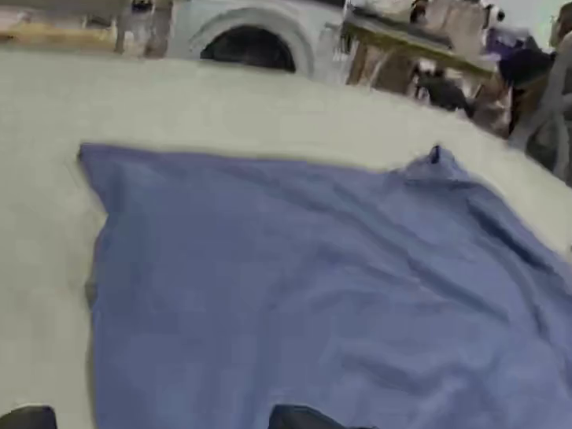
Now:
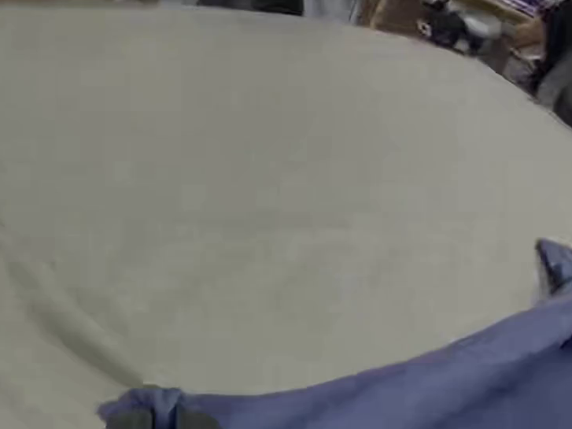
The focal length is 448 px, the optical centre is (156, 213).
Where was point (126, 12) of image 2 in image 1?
[134, 65]
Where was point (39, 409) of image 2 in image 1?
[29, 304]
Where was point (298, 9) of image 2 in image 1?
[291, 68]
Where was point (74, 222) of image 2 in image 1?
[72, 196]
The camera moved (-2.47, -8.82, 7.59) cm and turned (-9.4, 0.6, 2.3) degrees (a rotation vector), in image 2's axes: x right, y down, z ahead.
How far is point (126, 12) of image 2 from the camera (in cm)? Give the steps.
Same point in image 1: (134, 65)
Lens distortion: too large to triangulate
Depth ≈ 81.5 cm
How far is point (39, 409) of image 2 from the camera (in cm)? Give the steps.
Same point in image 1: (29, 304)
Lens distortion: too large to triangulate
Depth ≈ 22.0 cm
